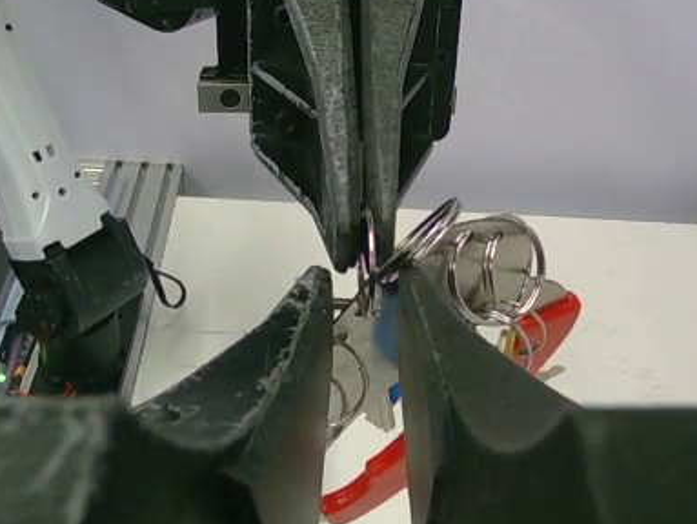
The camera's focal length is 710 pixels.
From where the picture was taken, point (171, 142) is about 83.2cm away.
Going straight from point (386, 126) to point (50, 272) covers 41.6cm.
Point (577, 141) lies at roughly 86.2cm from the camera.
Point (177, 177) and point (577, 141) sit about 48.9cm from each other.
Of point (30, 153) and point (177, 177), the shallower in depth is point (30, 153).
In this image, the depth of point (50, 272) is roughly 50.2cm.
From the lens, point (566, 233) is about 83.6cm away.
